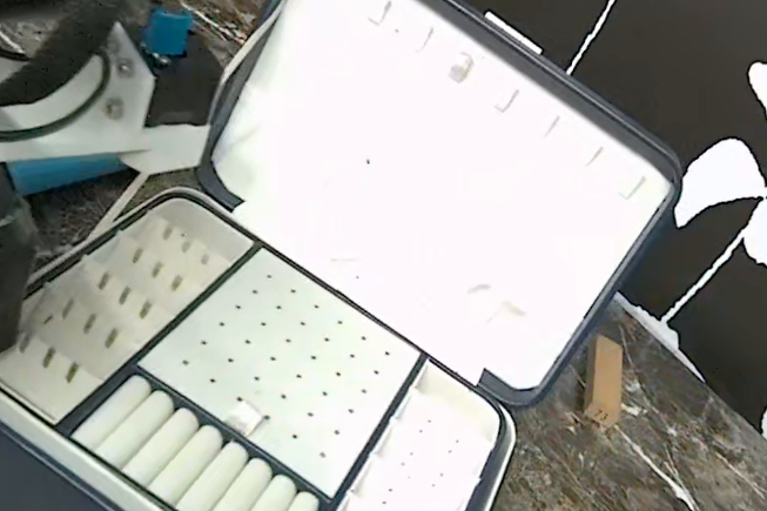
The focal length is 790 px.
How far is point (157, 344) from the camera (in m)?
0.343
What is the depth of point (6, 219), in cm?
24.2
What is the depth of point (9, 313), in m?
0.263
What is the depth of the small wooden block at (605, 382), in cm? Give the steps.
Real span ~ 6.6 cm
Edges: (599, 424), (612, 337)
Span in pixels = sqrt((612 - 599)**2 + (424 - 337)**2) = 88 px
Depth = focal length * real span / span in pixels = 790 * 6.6 / 88 = 59.2 cm
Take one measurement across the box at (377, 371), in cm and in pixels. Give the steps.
Real span ~ 21.7 cm
Edges: (148, 201), (505, 466)
Span in pixels = sqrt((505 - 148)**2 + (466 - 201)**2) = 445 px
